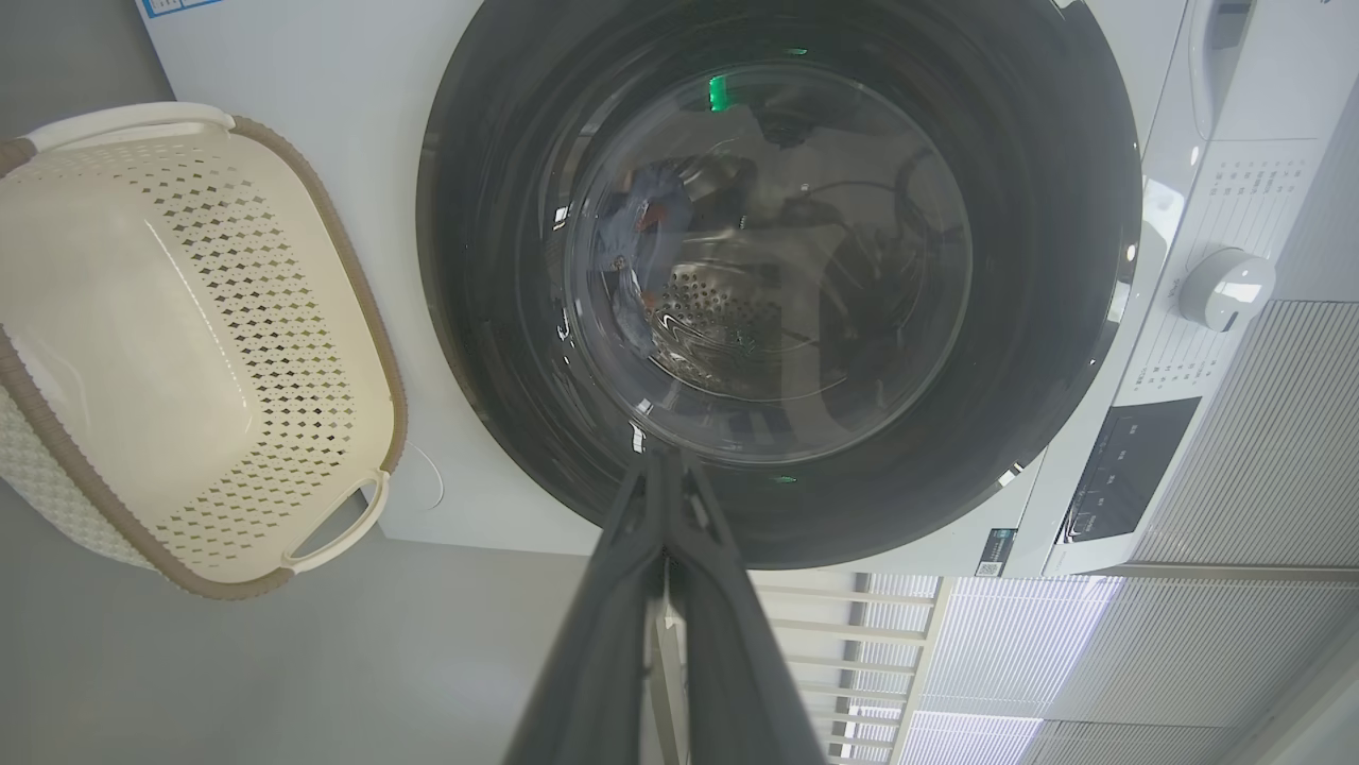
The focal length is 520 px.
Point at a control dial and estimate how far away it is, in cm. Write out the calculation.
Pixel: (1226, 290)
Edge pixels: (1208, 329), (1243, 251)
Size in pixels = √((1243 − 1208)² + (329 − 251)²) = 85 px
Real size ≈ 5.0 cm
Distance from the camera = focal length × real size / size in pixels = 520 × 5.0 / 85 = 30.6 cm
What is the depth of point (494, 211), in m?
0.358
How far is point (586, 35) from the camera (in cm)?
30.5
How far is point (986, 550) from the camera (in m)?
0.452
